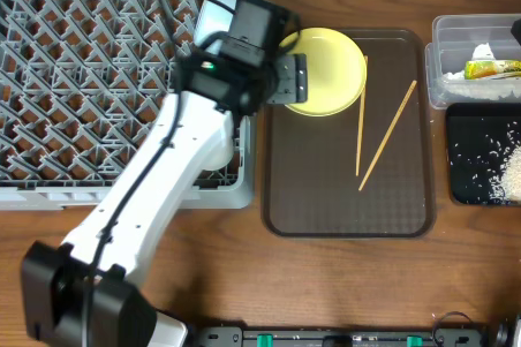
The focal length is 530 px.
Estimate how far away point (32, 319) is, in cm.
43.9
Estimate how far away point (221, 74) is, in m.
0.514
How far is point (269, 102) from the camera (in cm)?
69.4
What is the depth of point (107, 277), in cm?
40.5
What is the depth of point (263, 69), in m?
0.618
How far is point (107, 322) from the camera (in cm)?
40.4
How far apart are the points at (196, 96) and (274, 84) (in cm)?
17.5
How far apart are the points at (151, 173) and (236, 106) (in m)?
0.113
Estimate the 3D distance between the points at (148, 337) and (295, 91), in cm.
34.3
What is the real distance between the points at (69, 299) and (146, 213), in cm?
10.5
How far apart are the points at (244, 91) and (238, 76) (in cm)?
2.2
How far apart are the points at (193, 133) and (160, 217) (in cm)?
8.1
